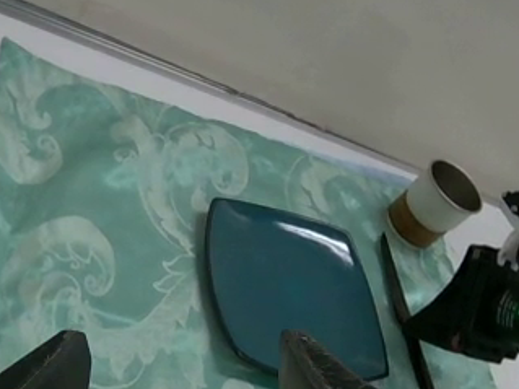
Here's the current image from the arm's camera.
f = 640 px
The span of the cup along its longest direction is 103 millimetres.
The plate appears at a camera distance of 595 millimetres.
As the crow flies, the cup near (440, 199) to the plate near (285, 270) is 220 millimetres.
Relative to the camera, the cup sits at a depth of 692 millimetres.
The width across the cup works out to 69 millimetres.
